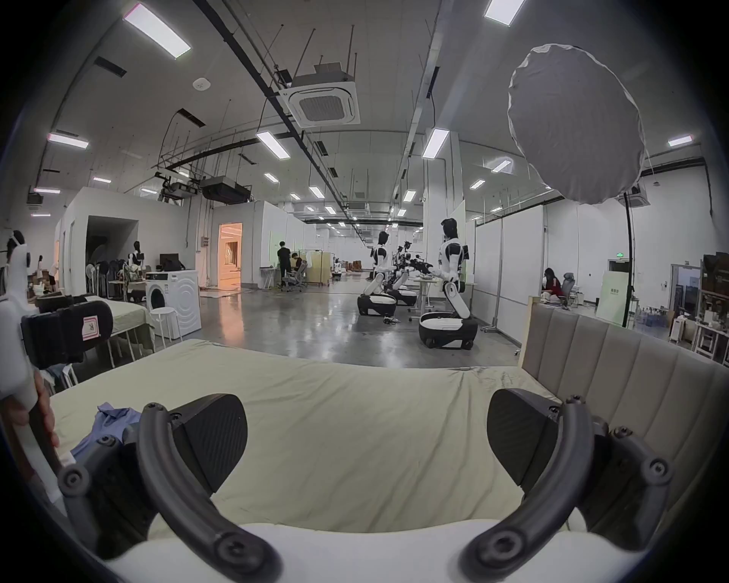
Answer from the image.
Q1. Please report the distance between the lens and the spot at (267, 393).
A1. 70.1 centimeters or so.

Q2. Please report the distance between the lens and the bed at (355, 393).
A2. 76.5 centimeters or so.

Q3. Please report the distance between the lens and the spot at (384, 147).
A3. 621.5 centimeters or so.

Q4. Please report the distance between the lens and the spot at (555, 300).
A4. 346.3 centimeters or so.

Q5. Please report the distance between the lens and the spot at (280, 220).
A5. 780.0 centimeters or so.

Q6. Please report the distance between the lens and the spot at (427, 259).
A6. 592.7 centimeters or so.

